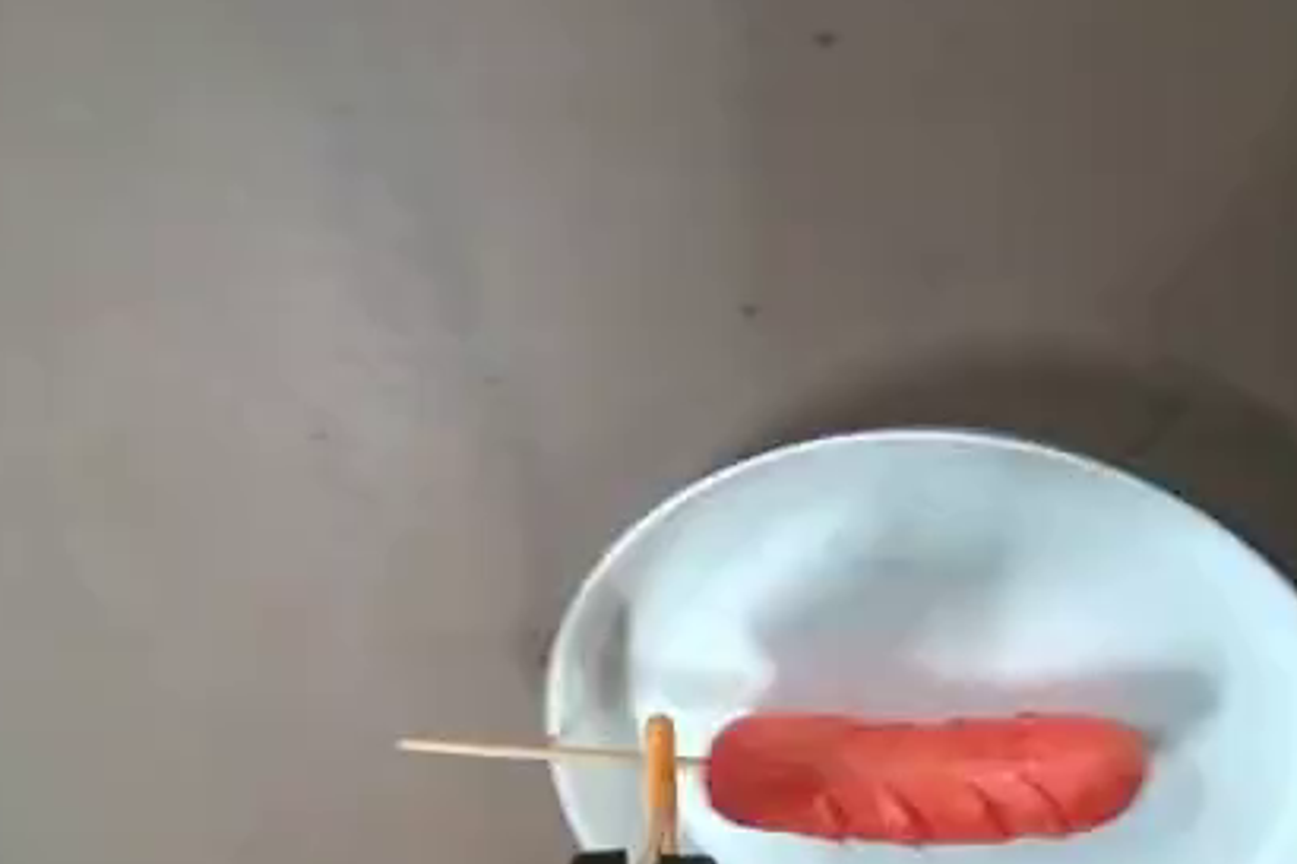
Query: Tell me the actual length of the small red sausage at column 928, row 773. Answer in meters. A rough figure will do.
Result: 0.10 meters
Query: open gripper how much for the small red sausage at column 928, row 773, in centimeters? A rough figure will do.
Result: 3 centimeters
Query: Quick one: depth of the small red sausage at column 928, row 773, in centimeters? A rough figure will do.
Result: 27 centimeters
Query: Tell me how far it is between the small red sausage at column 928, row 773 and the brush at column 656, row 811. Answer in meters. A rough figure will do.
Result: 0.10 meters
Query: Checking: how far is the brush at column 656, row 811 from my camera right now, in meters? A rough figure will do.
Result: 0.18 meters
